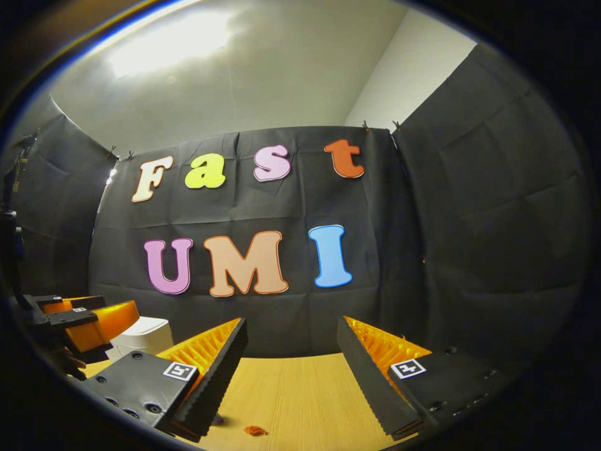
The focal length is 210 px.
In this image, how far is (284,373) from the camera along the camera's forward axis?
62.9 centimetres

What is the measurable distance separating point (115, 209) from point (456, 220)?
2.00 m

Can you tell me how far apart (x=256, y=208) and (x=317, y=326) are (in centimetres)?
70.8

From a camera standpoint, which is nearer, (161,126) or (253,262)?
(253,262)

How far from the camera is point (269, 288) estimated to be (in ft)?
2.89

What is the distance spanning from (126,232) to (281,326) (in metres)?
1.10

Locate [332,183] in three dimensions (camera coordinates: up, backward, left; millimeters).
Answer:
(262, -1092, -173)

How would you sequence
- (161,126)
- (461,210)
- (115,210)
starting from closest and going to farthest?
(461,210) → (115,210) → (161,126)

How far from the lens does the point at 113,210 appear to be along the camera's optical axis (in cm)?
97.9

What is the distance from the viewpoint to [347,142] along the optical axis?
124.1cm

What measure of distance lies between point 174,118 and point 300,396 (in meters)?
3.38

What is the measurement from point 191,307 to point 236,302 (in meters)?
0.25

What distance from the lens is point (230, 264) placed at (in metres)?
0.91

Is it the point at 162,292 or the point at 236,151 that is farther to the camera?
the point at 236,151

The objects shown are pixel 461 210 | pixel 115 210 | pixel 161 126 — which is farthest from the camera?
pixel 161 126

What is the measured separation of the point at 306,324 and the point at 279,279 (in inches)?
10.69

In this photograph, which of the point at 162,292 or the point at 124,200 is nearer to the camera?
the point at 162,292

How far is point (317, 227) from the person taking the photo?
99.1 cm

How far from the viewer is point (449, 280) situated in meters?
0.75

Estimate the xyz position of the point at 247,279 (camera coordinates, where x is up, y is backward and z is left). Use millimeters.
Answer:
(-278, -892, 241)

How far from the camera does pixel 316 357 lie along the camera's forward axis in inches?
30.21

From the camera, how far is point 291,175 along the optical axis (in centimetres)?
110.3

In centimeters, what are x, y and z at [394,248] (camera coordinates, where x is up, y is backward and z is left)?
(-12.3, -96.4, -48.0)
